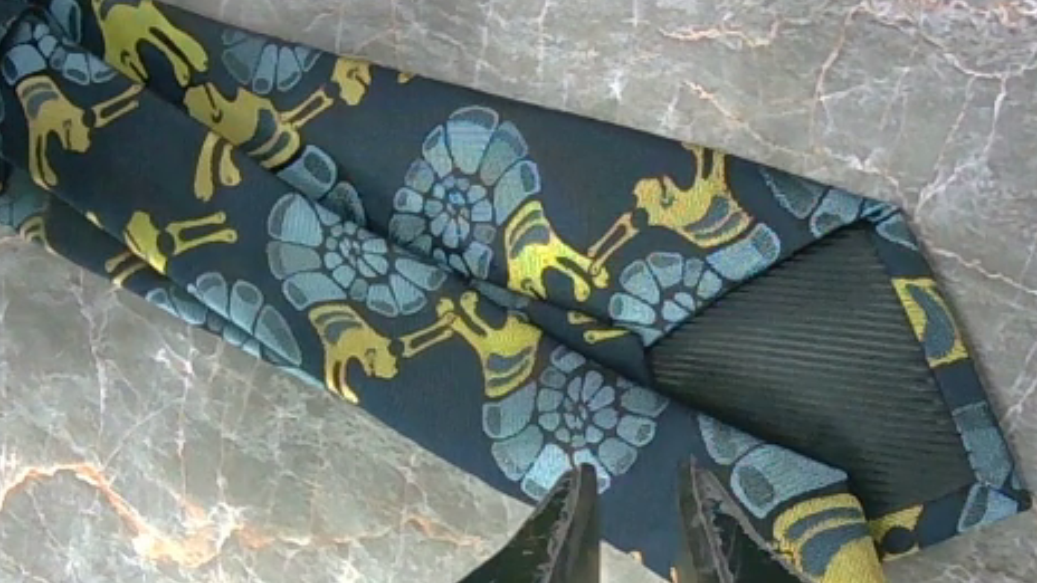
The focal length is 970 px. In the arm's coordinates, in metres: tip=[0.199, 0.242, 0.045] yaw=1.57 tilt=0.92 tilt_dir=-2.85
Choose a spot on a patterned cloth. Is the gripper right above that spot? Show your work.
Patterned cloth: at (436, 242)
Where the gripper would land: (706, 465)
Error right in the picture ≈ -0.057 m
Error up in the picture ≈ 0.045 m
Picture right, in the arm's axes = (cos(yaw), sin(yaw)) = (cos(1.57), sin(1.57)) = (0.001, 1.000)
Picture up, in the arm's axes = (-sin(yaw), cos(yaw)) = (-1.000, 0.001)
Move = error right · picture right + error up · picture up = -0.057 · (0.001, 1.000) + 0.045 · (-1.000, 0.001) = (-0.045, -0.057) m
Goal = tip + move = (0.199, 0.242) + (-0.045, -0.057) = (0.154, 0.185) m
Length of the move = √((-0.045)² + (-0.057)²) = 0.073 m
Lined up (within 0.02 m)? 0.073 ≥ 0.02, so no
